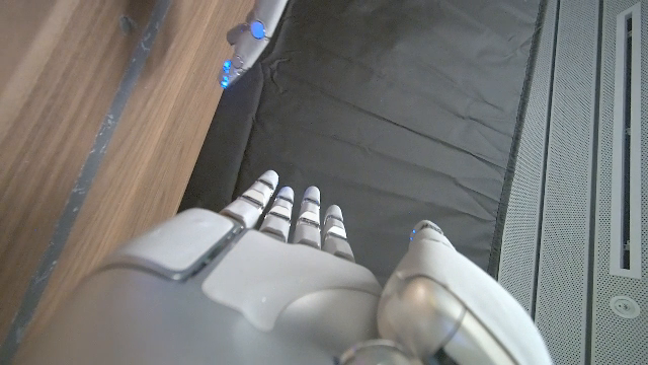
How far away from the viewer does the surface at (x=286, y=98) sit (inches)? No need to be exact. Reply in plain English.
The estimated depth of the surface at (x=286, y=98) from the camera is 21 in.
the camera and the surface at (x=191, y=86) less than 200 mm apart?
nope
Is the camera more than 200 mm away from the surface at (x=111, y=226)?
yep
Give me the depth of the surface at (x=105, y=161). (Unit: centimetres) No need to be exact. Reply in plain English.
The estimated depth of the surface at (x=105, y=161) from the camera is 23 cm.
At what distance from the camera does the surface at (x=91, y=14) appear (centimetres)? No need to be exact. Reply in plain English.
From the viewpoint of this photo, the surface at (x=91, y=14) is 17 cm away.
